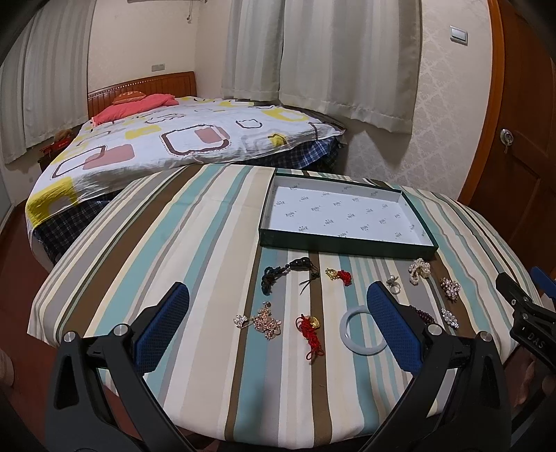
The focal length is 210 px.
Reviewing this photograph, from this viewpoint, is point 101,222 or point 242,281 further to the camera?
point 101,222

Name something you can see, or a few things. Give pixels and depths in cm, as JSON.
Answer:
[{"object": "gold charm", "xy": [310, 330], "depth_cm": 22.1}]

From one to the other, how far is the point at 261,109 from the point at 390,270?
3.969 feet

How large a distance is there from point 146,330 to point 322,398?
7.66 inches

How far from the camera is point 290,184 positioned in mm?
499

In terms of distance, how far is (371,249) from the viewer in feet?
1.07

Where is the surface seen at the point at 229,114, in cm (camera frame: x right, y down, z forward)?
(-25.7, -58.8, 101.9)

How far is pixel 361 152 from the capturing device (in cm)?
107.7

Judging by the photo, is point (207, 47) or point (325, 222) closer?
point (325, 222)

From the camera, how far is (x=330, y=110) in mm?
982

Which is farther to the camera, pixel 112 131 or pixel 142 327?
pixel 112 131

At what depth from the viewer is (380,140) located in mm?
963

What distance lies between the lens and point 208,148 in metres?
0.70

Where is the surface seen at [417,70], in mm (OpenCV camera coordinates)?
(635, -706, 626)

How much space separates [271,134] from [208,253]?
711mm

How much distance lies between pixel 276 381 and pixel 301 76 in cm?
134.7

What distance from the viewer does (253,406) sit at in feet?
0.50

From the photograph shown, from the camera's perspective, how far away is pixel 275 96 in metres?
1.30
